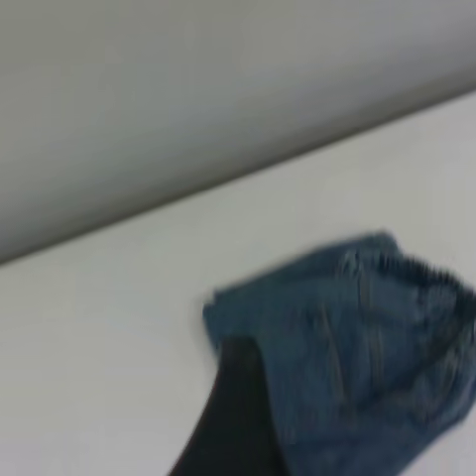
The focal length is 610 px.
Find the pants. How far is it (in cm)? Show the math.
Location: (347, 347)
Edge pixels: (307, 255), (426, 446)
Size in pixels = sqrt((426 - 307)^2 + (446 - 255)^2) = 225 px
Physical size: about 22.3 cm
Distance = focal length * physical size / size in pixels = 610 * 22.3 / 225 = 60.5 cm
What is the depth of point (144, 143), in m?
0.732
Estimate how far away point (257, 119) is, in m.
0.789
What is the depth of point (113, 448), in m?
0.630
